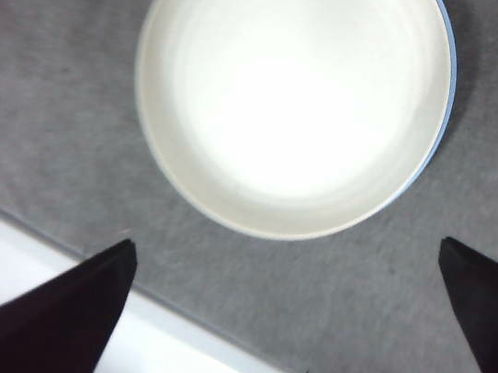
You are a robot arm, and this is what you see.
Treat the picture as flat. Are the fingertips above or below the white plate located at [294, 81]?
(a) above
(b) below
b
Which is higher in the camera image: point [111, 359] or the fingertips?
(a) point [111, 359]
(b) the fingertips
b
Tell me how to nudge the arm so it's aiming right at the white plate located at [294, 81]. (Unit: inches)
right by 0.2 inches and up by 0.5 inches
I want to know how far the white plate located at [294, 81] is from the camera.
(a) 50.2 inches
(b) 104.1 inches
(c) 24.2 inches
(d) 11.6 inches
d
